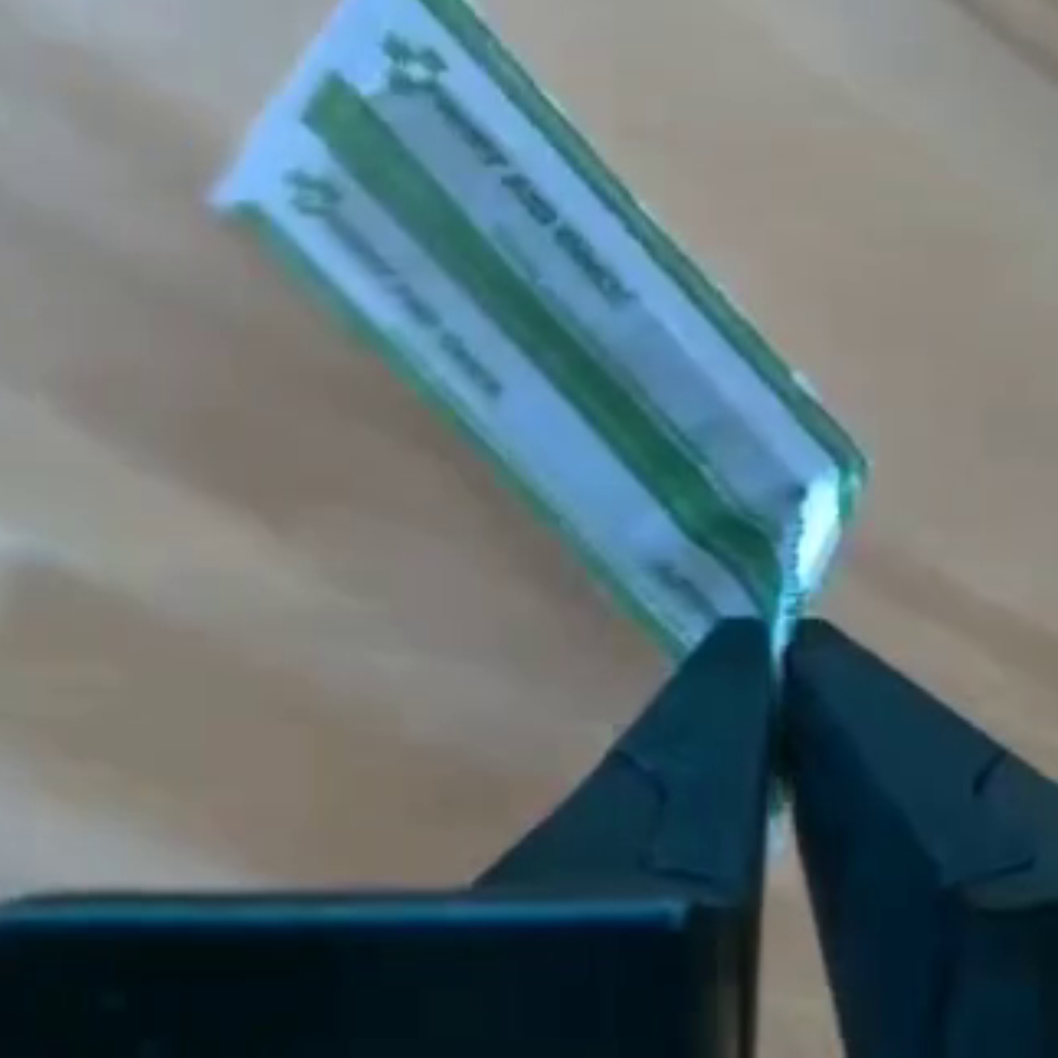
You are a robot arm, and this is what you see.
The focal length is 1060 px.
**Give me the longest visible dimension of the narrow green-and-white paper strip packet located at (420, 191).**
76 mm.

